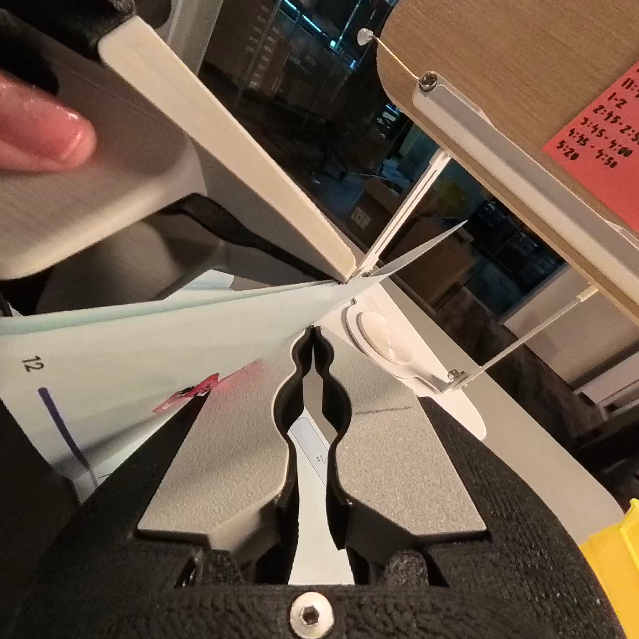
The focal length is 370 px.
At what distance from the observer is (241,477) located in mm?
71

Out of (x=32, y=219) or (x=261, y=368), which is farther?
(x=261, y=368)

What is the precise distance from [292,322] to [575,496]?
409mm

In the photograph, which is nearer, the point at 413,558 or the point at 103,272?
the point at 413,558

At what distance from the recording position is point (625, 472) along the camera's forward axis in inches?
84.97

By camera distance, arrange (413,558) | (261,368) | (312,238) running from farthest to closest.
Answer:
(261,368)
(312,238)
(413,558)

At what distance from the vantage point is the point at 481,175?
0.854ft

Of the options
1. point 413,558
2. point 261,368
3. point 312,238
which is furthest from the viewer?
point 261,368

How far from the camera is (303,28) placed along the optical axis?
367.8 centimetres

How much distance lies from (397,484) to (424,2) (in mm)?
339

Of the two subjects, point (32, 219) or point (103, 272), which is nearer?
point (32, 219)

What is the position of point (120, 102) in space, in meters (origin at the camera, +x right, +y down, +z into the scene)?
(-0.040, -0.042, 0.078)

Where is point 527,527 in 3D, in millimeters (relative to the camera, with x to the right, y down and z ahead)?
(37, 37, 62)

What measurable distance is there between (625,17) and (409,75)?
12.3 cm

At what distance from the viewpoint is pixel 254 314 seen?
0.097m

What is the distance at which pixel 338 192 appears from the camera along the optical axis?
3.566 m

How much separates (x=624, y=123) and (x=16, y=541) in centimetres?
35.1

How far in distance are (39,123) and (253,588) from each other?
87 mm

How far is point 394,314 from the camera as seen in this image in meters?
0.398

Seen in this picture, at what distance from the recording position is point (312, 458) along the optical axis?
0.640 feet

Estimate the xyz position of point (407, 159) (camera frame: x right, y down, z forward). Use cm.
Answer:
(117.9, -208.4, 525.2)

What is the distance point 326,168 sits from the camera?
386.6 centimetres

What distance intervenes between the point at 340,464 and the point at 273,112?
4354 millimetres
